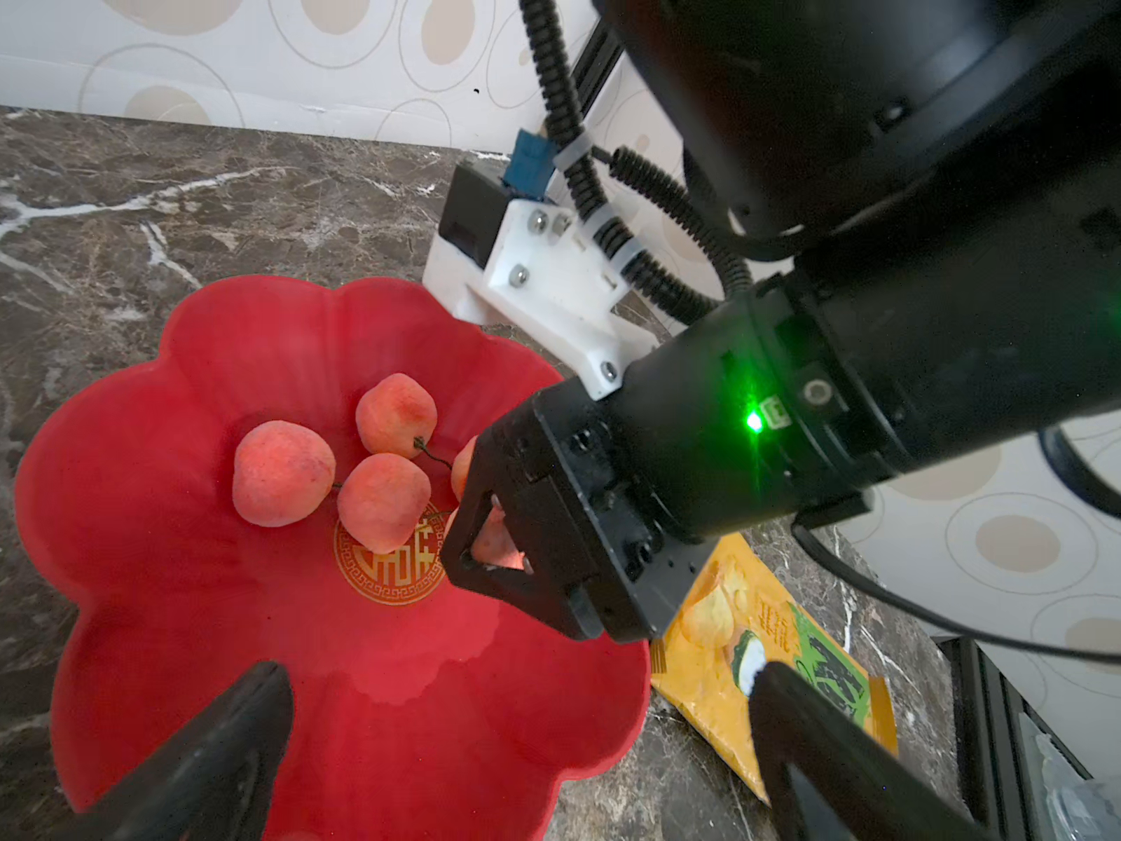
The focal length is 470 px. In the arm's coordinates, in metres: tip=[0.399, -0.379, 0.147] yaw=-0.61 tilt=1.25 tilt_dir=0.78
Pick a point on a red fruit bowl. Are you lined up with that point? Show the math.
Red fruit bowl: at (452, 708)
Going straight down, the gripper lands at: (370, 766)
Offset right in the image ≈ 0.035 m
Offset up in the image ≈ 0.025 m
Image right, in the arm's axes = (cos(yaw), sin(yaw)) = (cos(-0.61), sin(-0.61)) = (0.820, -0.573)
Image up, in the arm's axes = (-sin(yaw), cos(yaw)) = (0.573, 0.820)
Move = offset right × image right + offset up × image up = 0.035 × (0.820, -0.573) + 0.025 × (0.573, 0.820) = (0.043, 0.000) m
New position = tip + move = (0.399, -0.379) + (0.043, 0.000) = (0.442, -0.379) m
Length of the move = √(0.043² + 0.000²) = 0.043 m
Lined up (within 0.02 m)? 0.043 ≥ 0.02, so no
